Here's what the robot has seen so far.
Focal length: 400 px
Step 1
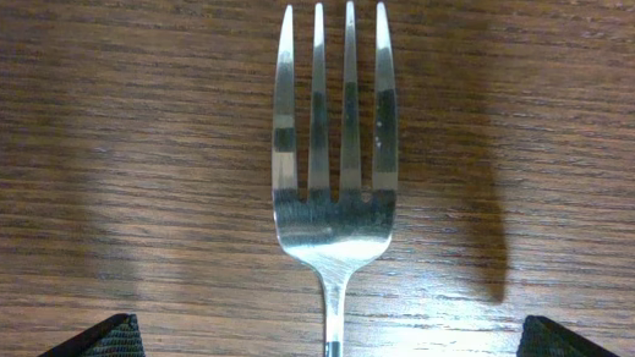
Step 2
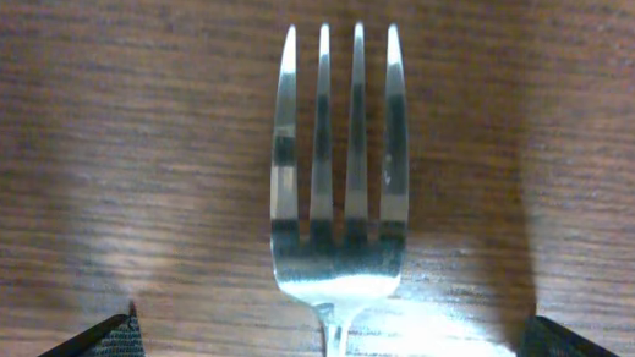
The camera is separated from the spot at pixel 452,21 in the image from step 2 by 7.8 centimetres.
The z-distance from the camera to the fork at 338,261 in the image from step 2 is 8.7 centimetres.
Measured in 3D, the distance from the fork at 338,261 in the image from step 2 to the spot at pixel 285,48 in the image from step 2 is 4.6 centimetres.
